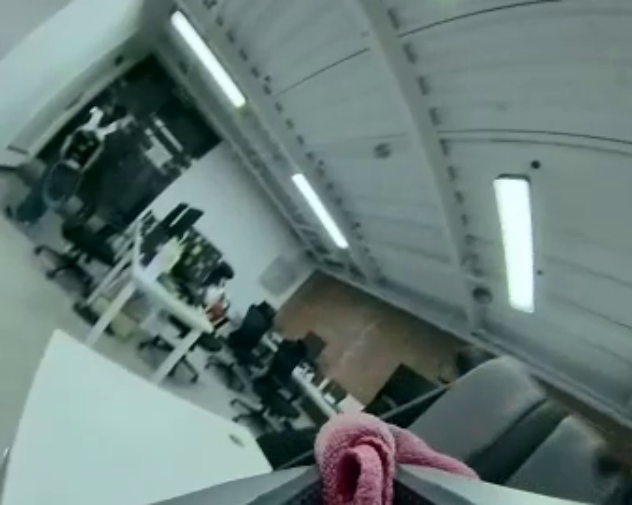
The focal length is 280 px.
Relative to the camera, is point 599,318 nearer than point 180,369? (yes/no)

Yes.

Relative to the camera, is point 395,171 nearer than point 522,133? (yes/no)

No.

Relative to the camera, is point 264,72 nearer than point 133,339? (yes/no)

No.

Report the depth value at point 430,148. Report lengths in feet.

Approx. 7.0 ft.

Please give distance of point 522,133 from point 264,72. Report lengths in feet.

Approx. 9.1 ft.

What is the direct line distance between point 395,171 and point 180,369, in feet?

Approx. 9.9 ft.

